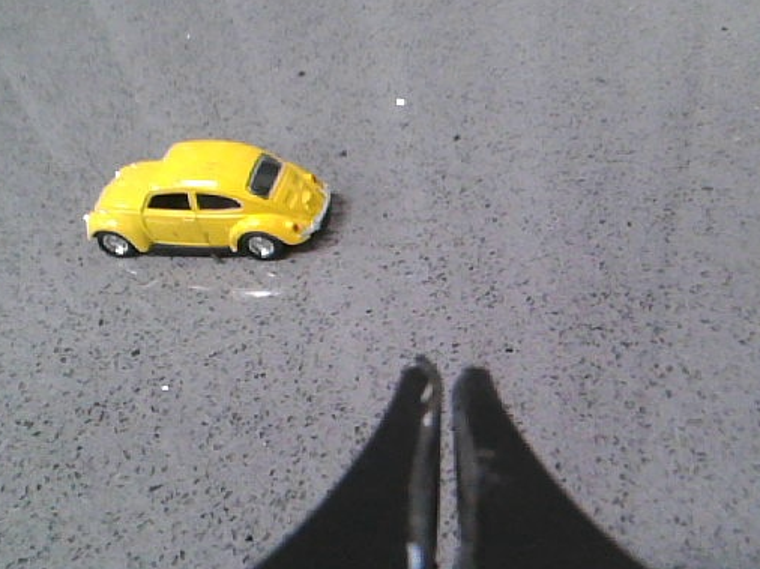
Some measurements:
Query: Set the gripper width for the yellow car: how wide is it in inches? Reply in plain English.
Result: Maybe 1.9 in.
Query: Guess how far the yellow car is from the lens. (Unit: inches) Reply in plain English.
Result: Maybe 12.4 in.
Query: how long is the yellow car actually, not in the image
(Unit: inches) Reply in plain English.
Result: That's around 4.1 in.
